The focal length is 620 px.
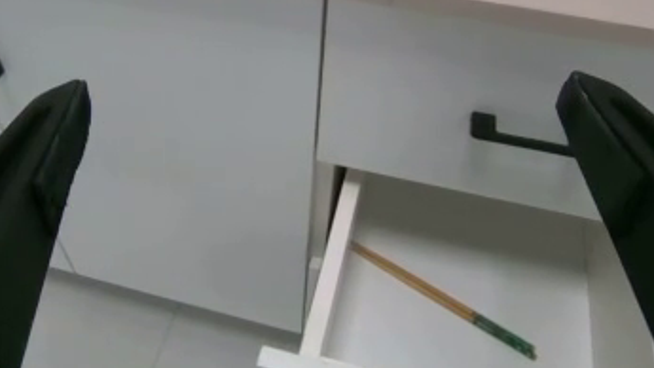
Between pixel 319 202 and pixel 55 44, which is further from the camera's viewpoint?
pixel 319 202

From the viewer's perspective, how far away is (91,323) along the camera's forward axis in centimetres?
105.8

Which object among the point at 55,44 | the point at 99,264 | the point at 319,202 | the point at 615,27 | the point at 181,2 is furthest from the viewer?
the point at 99,264

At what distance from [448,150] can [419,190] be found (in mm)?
251

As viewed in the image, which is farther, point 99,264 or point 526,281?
point 99,264

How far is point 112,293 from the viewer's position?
3.567ft

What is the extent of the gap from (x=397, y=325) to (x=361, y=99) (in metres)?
0.302

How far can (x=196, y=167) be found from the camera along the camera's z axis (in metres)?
0.698

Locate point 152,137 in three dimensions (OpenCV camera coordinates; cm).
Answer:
(-19.4, -5.2, 67.1)

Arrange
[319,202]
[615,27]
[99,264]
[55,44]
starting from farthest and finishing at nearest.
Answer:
[99,264] > [319,202] > [55,44] > [615,27]

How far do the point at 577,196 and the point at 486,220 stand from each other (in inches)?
8.83

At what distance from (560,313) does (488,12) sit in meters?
0.449

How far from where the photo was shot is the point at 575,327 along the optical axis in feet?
2.482

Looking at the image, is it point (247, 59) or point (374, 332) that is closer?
point (247, 59)

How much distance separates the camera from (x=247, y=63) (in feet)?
1.820

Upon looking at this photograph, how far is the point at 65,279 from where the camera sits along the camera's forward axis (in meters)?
1.093

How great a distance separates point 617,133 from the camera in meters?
0.114

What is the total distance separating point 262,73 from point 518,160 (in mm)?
250

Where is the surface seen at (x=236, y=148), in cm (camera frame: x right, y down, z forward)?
(-9.9, -3.8, 65.5)

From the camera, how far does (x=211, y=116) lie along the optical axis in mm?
623

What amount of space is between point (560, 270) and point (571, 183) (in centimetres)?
23.6

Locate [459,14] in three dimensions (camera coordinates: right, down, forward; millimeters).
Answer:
(96, -124, 451)

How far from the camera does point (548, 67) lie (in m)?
0.498
